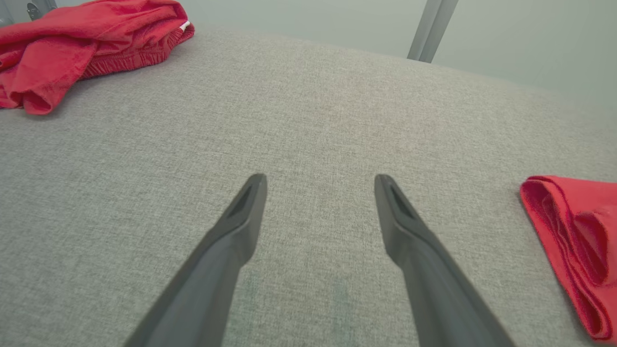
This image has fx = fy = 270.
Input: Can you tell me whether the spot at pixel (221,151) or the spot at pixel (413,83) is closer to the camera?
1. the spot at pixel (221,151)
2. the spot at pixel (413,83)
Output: 1
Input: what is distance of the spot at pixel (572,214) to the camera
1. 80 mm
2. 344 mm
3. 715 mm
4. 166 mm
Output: 4
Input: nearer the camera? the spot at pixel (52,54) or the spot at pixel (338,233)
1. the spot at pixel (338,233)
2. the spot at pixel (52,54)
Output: 1
